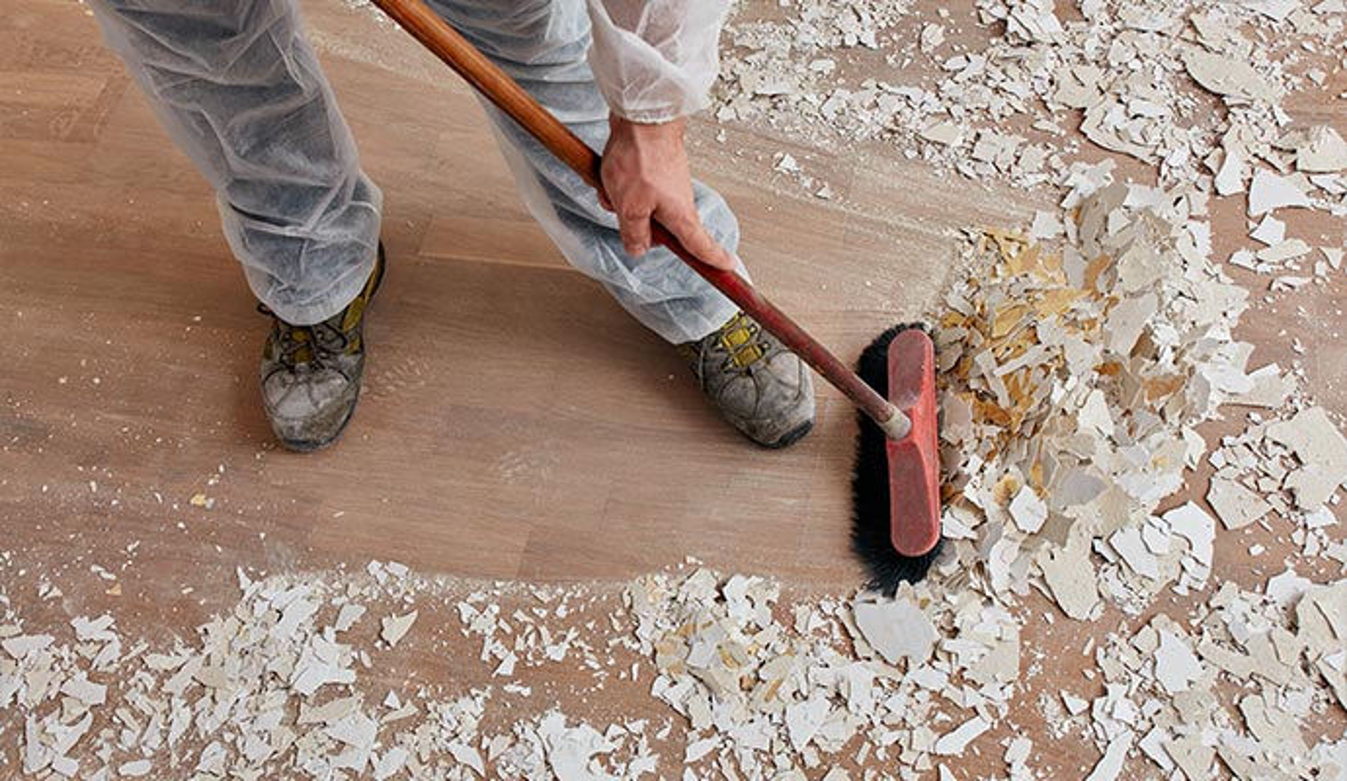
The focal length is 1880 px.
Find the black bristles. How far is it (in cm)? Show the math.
Position in the image: (877, 487)
Opposite edges: (871, 342), (885, 592)
Apparent size = √((885 − 871)² + (592 − 342)²) = 250 px
Actual size ≈ 29.7 cm
Distance from the camera = focal length × actual size / apparent size = 1880 × 29.7 / 250 = 223.3 cm
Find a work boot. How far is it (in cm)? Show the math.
Position in the image: (315, 371)
Opposite edges: (284, 444), (379, 245)
Apparent size = √((379 − 284)² + (444 − 245)²) = 221 px
Actual size ≈ 27.3 cm
Distance from the camera = focal length × actual size / apparent size = 1880 × 27.3 / 221 = 232.2 cm
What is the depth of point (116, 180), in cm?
258.2
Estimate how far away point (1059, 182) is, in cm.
249.3
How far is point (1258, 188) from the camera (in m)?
2.471
